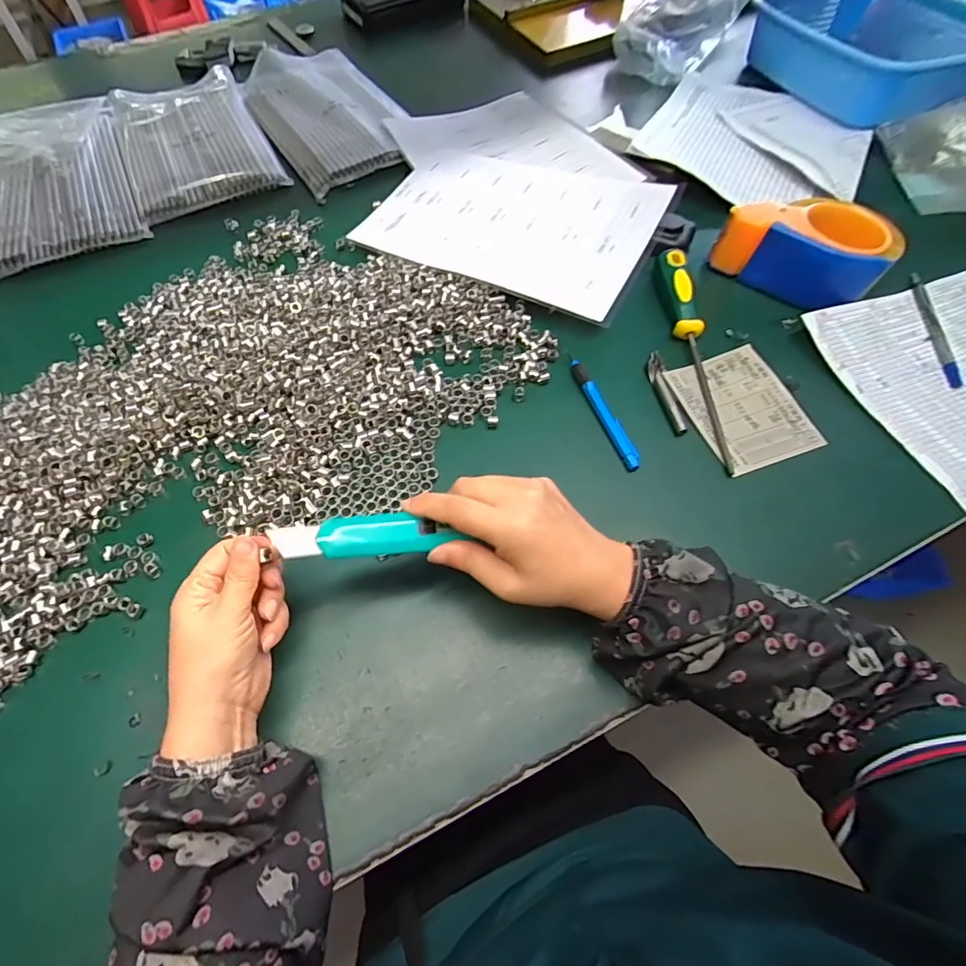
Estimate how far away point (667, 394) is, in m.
0.43
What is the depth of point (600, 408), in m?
0.42
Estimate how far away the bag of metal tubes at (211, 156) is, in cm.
69.2
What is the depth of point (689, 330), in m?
0.43
